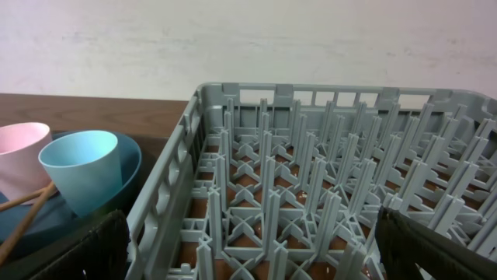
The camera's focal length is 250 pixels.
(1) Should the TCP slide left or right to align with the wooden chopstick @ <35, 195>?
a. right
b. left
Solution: b.
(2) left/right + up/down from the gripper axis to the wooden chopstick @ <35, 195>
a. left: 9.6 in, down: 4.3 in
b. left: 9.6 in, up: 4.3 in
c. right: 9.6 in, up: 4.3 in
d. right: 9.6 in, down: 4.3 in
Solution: a.
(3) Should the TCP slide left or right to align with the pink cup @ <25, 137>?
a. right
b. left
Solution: b.
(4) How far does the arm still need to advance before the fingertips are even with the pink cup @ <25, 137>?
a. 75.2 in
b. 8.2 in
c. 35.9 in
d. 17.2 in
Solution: b.
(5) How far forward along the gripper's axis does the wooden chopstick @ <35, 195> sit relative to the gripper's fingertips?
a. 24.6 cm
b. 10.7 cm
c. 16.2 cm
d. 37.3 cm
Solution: c.
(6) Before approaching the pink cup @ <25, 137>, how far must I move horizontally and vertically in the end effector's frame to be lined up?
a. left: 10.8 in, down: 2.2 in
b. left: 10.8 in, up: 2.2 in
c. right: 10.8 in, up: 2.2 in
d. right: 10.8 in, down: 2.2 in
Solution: a.
